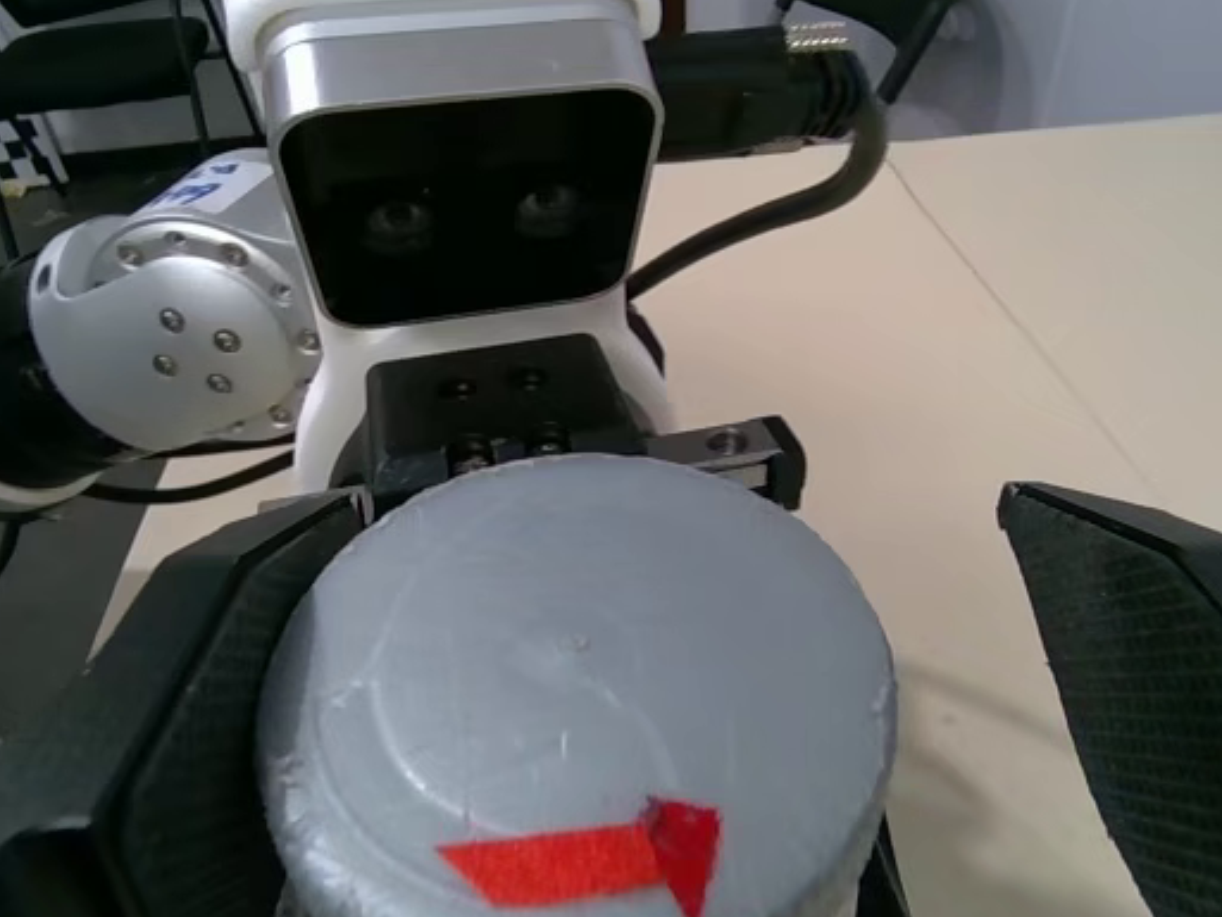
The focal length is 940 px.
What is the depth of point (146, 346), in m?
0.204
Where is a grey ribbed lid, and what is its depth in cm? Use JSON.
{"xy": [568, 641], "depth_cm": 7.0}
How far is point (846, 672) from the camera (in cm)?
6.9
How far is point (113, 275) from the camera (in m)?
0.201
